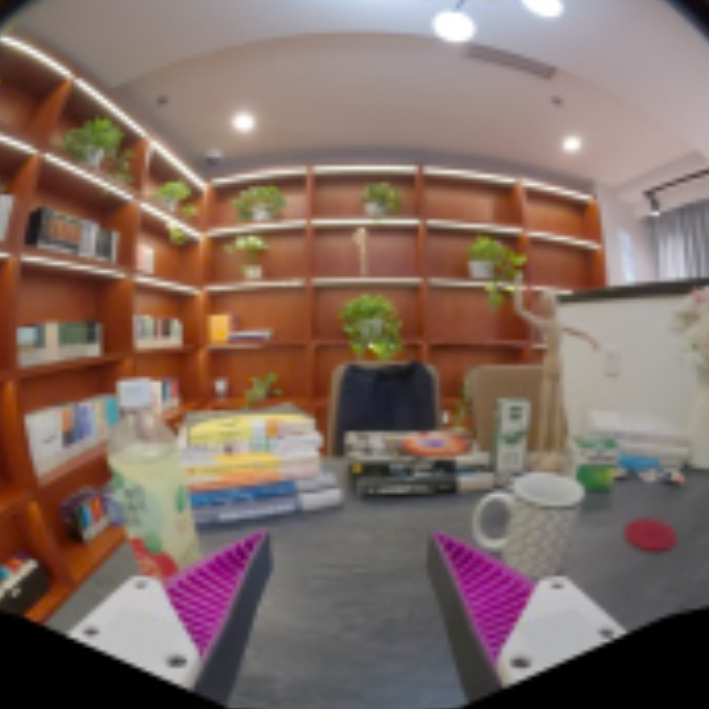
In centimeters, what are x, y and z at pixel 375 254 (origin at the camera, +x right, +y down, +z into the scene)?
(15.2, -73.0, 257.9)

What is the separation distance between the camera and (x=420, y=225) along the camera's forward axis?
2.423 meters

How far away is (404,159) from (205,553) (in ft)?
8.879

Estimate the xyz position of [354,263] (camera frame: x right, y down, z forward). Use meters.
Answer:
(0.002, -0.674, 2.614)

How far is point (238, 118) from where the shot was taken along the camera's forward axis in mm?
1871

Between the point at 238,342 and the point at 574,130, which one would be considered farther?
the point at 238,342

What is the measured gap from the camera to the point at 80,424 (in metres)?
1.393

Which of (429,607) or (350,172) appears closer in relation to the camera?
(429,607)

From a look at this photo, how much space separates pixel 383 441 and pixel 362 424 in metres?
0.527

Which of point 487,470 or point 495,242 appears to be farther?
point 495,242

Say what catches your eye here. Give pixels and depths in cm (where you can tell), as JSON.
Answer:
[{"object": "white mug", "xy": [536, 520], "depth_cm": 27.9}, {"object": "grey table", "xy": [337, 553], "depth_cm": 37.0}, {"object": "plastic bottle", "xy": [155, 495]}, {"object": "white partition", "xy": [669, 379]}, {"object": "small red disc", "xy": [648, 536]}]

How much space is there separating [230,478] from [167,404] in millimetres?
2174

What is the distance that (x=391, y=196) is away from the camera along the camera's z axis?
2.365 metres

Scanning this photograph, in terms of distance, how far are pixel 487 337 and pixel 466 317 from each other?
220mm

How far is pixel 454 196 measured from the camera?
8.339ft

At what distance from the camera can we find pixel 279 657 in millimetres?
206

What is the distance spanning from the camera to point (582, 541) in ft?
1.117

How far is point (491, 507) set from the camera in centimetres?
46.3
